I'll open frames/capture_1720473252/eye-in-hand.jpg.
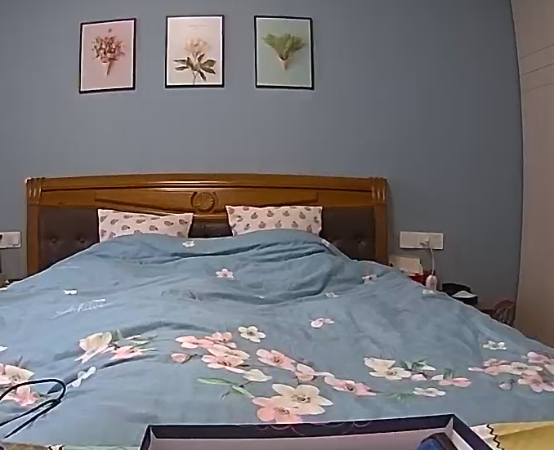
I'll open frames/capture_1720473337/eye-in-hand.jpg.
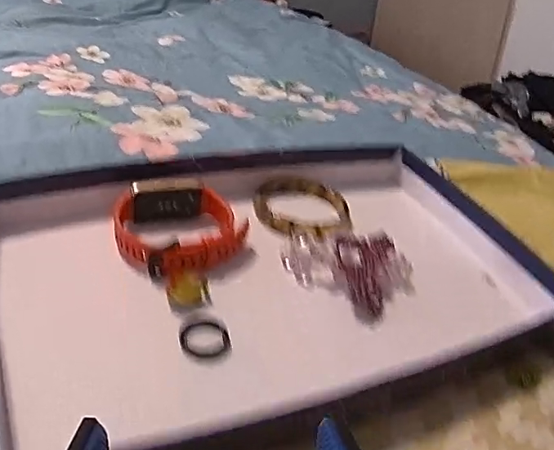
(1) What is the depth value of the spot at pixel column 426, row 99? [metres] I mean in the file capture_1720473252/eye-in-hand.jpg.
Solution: 2.59
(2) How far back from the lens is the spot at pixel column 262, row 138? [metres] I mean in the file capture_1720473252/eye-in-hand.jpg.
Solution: 2.51
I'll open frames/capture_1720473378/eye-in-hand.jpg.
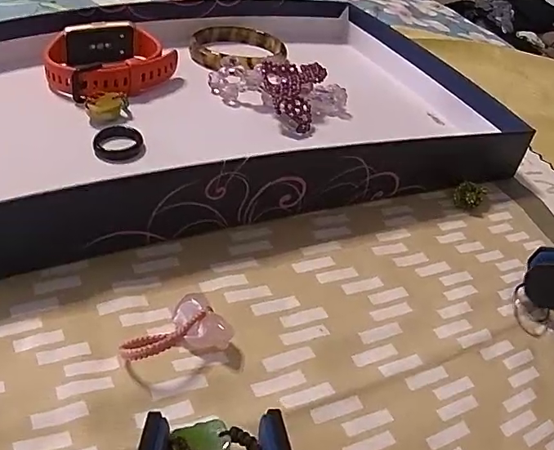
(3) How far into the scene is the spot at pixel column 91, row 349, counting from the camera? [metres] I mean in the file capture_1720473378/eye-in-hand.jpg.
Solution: 0.14
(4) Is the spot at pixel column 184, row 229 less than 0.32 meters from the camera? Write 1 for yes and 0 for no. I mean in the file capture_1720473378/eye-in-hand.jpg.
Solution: 1
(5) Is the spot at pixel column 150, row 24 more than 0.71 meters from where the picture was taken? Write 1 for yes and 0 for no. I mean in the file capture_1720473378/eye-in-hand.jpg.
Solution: 0
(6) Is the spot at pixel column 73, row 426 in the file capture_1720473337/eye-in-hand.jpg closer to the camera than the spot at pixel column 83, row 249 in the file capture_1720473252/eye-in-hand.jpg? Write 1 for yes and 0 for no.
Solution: 1
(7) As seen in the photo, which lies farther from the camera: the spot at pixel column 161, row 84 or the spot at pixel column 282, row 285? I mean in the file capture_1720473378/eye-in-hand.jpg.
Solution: spot at pixel column 161, row 84
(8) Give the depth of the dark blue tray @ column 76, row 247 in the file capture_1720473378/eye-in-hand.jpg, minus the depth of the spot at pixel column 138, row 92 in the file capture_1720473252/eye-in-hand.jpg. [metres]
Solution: -2.28
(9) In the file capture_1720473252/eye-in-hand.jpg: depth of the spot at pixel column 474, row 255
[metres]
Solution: 2.66
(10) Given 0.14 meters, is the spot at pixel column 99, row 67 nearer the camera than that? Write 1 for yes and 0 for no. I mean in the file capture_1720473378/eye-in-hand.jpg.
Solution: 0
